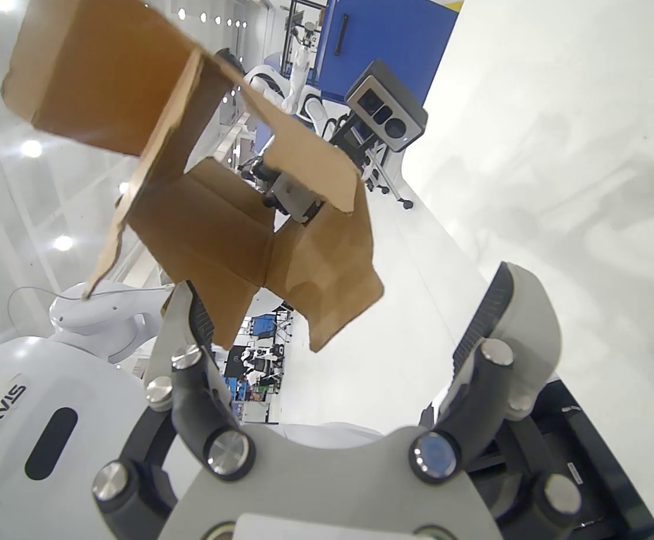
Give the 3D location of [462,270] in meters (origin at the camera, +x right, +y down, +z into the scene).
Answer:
(0.733, 0.007, 1.477)

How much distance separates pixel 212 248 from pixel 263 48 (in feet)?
23.490

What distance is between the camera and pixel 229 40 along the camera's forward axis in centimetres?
546.7

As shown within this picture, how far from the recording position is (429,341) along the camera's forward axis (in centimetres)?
163.9

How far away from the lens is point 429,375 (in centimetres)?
158.6

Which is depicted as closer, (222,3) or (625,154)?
(625,154)

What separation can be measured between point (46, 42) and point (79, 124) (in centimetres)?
3.4

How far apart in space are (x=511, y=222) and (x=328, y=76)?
106.2cm

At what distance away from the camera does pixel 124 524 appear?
0.188 ft

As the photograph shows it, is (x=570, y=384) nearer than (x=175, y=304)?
No

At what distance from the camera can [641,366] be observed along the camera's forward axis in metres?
0.190

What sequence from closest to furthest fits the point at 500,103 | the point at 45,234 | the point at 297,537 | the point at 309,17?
the point at 297,537, the point at 500,103, the point at 309,17, the point at 45,234

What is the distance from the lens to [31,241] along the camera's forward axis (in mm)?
3637

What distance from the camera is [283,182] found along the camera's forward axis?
178mm

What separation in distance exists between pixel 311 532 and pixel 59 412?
362mm

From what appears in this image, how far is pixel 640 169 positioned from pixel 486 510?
297mm

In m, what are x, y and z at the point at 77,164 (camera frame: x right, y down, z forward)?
(-3.846, -1.627, 4.164)

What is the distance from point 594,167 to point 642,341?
154 millimetres

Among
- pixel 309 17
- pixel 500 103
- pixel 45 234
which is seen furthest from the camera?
pixel 45 234

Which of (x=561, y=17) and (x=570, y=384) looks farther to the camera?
(x=561, y=17)

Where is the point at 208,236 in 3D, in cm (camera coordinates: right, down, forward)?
(-6.5, -1.8, 15.9)

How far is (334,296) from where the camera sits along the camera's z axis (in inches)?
4.96

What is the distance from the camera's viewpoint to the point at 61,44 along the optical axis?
4.10 inches
